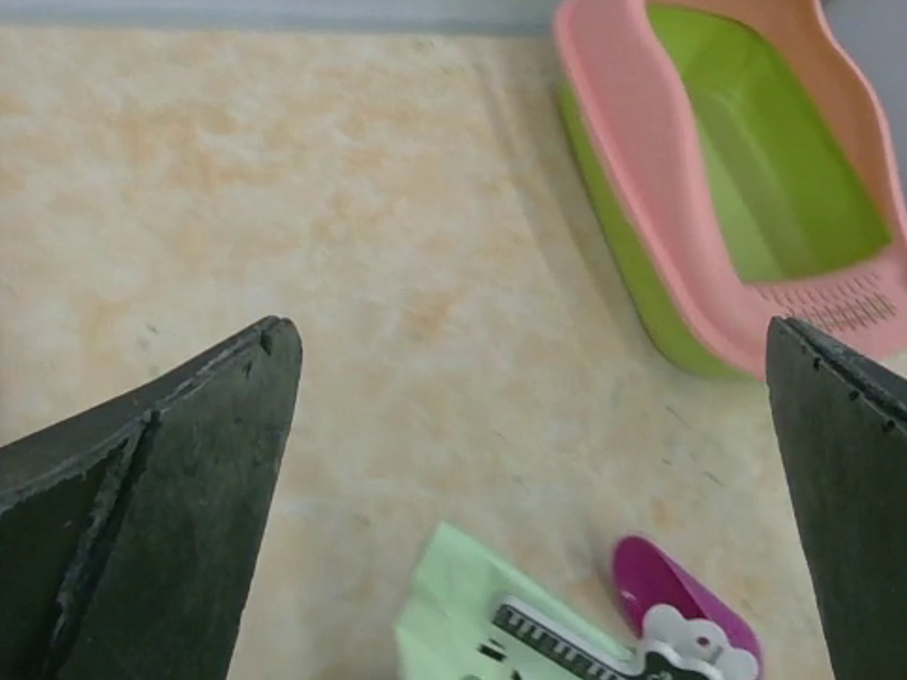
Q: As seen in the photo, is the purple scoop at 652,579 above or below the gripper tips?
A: In the photo, the purple scoop at 652,579 is below the gripper tips.
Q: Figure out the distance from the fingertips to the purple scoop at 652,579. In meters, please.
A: Around 0.38 meters to the purple scoop at 652,579.
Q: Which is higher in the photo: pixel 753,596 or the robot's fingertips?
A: The robot's fingertips are higher in the photo.
